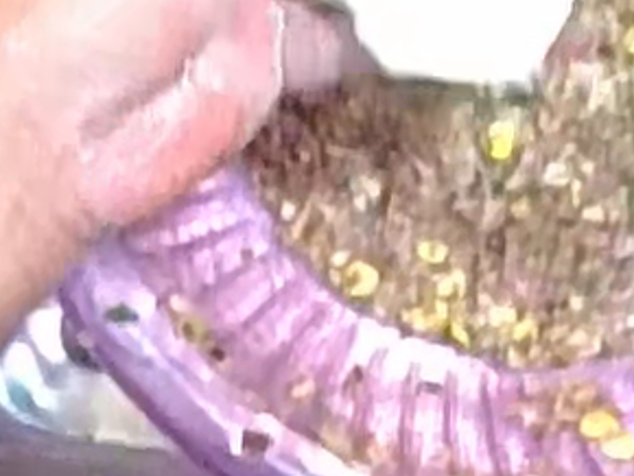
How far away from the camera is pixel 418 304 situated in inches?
18.12

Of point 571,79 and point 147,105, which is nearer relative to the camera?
point 147,105

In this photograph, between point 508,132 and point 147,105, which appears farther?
point 508,132

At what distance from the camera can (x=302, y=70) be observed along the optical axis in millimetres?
354

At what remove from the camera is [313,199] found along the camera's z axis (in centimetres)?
45.2

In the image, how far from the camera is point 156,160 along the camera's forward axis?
320mm

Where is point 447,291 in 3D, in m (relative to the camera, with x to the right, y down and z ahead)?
(0.040, 0.017, 0.458)

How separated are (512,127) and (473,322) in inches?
2.70

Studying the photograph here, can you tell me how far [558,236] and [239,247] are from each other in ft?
0.316

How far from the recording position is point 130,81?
30.6cm

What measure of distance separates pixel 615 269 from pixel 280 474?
0.152 metres

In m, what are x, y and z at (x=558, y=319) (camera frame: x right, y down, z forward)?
(0.074, 0.025, 0.452)

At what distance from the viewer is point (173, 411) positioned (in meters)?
0.343

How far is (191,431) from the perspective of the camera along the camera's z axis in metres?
0.343

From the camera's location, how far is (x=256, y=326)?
1.368ft

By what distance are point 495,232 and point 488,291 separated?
2.5cm

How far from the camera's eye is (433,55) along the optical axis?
32.7cm

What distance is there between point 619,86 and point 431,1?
0.108m

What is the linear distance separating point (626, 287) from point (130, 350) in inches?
6.88

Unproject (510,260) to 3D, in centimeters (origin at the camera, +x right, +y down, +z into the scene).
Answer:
(5.9, 0.7, 45.1)

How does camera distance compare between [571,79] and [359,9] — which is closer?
[359,9]
